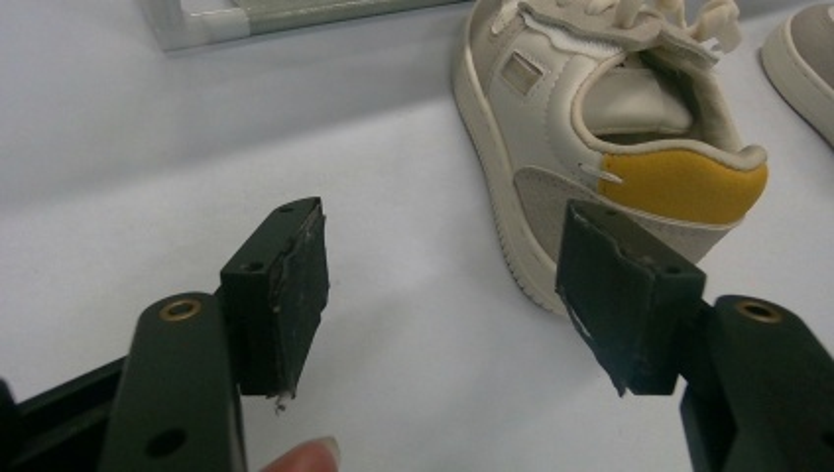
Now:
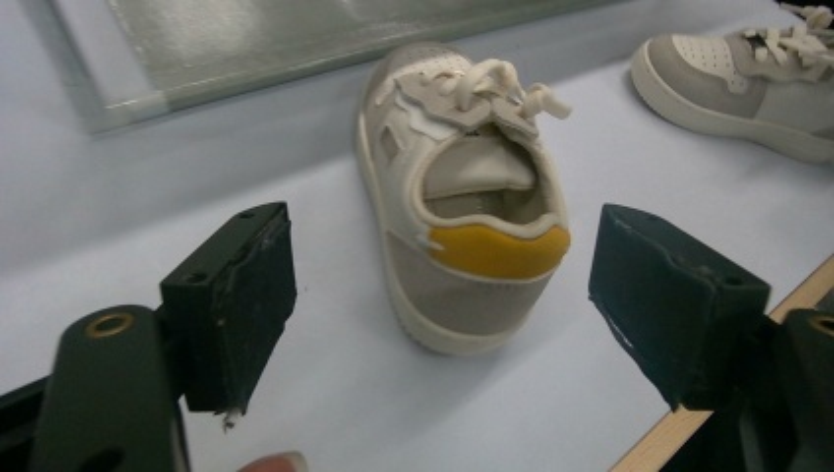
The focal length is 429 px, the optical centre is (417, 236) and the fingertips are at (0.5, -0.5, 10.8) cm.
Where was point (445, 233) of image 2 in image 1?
[628, 160]
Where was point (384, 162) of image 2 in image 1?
[510, 94]
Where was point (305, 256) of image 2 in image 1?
[406, 200]
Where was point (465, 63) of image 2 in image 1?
out of view
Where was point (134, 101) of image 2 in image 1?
[215, 14]
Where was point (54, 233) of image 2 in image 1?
[127, 154]
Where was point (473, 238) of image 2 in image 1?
[668, 167]
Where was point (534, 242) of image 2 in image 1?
[748, 175]
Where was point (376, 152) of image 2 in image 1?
[493, 86]
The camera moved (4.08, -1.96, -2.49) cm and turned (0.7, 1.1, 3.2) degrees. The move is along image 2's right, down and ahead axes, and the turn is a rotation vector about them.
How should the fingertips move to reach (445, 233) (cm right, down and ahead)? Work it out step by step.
In image 1: (628, 160)
Lens distortion: small
With the camera's turn undone = (628, 160) rotated by (-0.7, -1.1, -3.2) degrees = (613, 155)
Shift in x = 613 − 445 = 168 px
Pixels from centre = 613 − 417 = 196 px
Depth = (focal length × move right − pixels from centre × move ahead) / shift = (429 × 4.08 − 196 × (-2.49)) / 168 = (1750.32 − (-488.04)) / 168 = 2238.36 / 168 = 13.3 cm
Right of the camera = (x − centre x) × depth / focal length = (445 − 417) × 13.3 / 429 = 0.9 cm
Down from the camera = (y − centre y) × depth / focal length = (233 − 236) × 13.3 / 429 = -0.1 cm
Offset = (right, down, depth) − fingertips = (0.9, -0.1, 13.3) − (0.5, -0.5, 10.8) = (0.4, 0.4, 2.5) cm
Between the fingers? no
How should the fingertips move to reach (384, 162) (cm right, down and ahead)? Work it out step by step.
In image 1: (510, 94)
Lens distortion: small
With the camera's turn undone = (510, 94) rotated by (-0.7, -1.1, -3.2) degrees = (493, 96)
Shift in x = 493 − 384 = 109 px
Pixels from centre = 493 − 417 = 76 px
Depth = (focal length × move right − pixels from centre × move ahead) / shift = (429 × 4.08 − 76 × (-2.49)) / 109 = (1750.32 − (-189.24)) / 109 = 1939.56 / 109 = 17.8 cm
Right of the camera = (x − centre x) × depth / focal length = (384 − 417) × 17.8 / 429 = -1.4 cm
Down from the camera = (y − centre y) × depth / focal length = (162 − 236) × 17.8 / 429 = -3.1 cm
Offset = (right, down, depth) − fingertips = (-1.4, -3.1, 17.8) − (0.5, -0.5, 10.8) = (-1.9, -2.6, 7.0) cm
Between the fingers? no
